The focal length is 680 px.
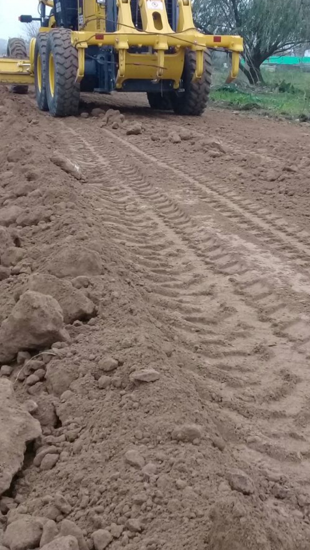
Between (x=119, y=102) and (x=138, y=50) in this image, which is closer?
(x=138, y=50)

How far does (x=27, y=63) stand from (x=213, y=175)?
8.38m

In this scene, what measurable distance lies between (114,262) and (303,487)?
2.27 metres

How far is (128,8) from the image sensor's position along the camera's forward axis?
1068 cm

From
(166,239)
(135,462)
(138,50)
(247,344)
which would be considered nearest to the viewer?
(135,462)

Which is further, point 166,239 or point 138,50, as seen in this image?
point 138,50

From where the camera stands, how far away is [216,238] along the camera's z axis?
17.3 feet

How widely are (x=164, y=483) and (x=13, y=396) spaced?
893mm

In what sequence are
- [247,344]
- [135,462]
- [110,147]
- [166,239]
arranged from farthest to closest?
[110,147] > [166,239] > [247,344] > [135,462]

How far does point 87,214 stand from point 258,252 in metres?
1.46

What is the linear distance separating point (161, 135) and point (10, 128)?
85.1 inches

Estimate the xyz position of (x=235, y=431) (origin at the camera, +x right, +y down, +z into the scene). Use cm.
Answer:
(34, 67, 288)

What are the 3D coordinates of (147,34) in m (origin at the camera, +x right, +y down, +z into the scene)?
(-0.11, -3.69, 10.35)

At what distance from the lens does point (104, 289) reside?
391 centimetres

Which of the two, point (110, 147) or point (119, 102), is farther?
point (119, 102)

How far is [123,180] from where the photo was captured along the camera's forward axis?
721 centimetres

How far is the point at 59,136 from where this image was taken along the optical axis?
9583 mm

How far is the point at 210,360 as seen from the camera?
11.5ft

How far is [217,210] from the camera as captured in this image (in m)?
6.05

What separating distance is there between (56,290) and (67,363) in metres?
0.65

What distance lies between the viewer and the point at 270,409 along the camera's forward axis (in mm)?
3085

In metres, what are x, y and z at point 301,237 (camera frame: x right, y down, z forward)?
(1.16, -0.30, 5.33)

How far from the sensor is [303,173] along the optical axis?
7.03 meters
